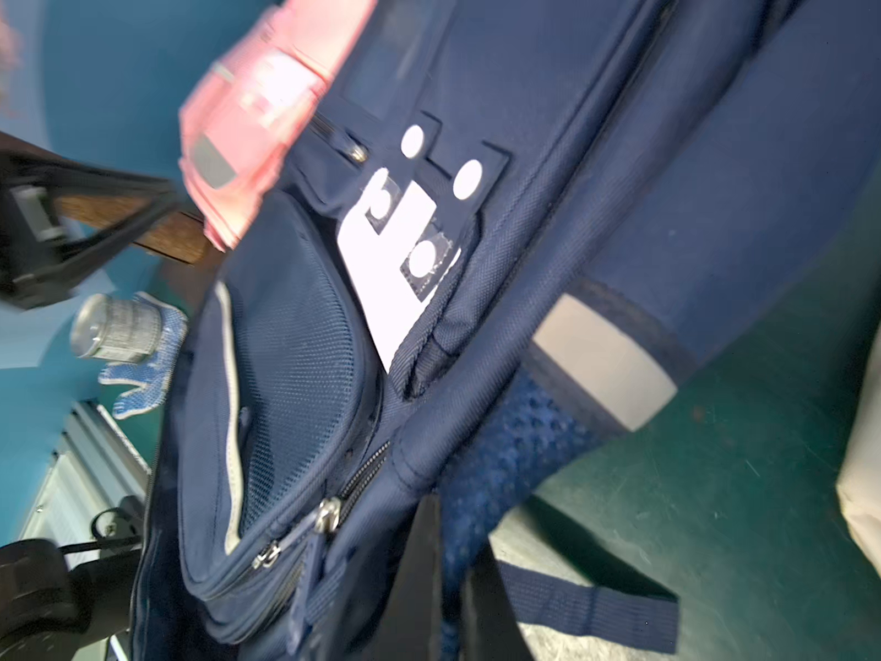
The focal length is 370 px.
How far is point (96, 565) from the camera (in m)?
0.34
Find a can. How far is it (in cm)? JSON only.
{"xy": [114, 326], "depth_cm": 45.5}
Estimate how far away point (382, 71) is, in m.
0.23
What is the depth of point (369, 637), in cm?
8.1
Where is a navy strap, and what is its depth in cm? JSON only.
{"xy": [632, 621], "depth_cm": 20.3}
